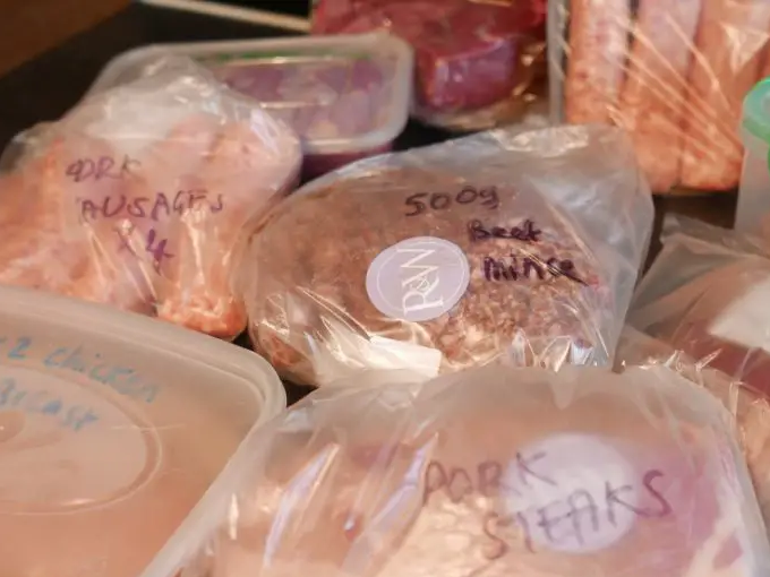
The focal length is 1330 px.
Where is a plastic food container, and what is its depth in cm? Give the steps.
Position in the image: (308, 87)
Edge pixels: (116, 58), (410, 105)
Size in pixels = √((410 - 116)² + (105 - 58)²) = 298 px
Physical size ≈ 16.6 cm
Distance = focal length × physical size / size in pixels = 1330 × 16.6 / 298 = 74.1 cm
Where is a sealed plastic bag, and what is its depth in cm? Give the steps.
Position in the image: (453, 256)
Edge pixels: (246, 300), (653, 212)
Size in pixels = √((653 - 246)² + (300 - 212)²) = 416 px
Physical size ≈ 18.7 cm
Distance = focal length × physical size / size in pixels = 1330 × 18.7 / 416 = 59.8 cm
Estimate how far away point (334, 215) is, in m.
0.613
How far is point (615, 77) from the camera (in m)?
0.661
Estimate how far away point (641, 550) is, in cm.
47.6
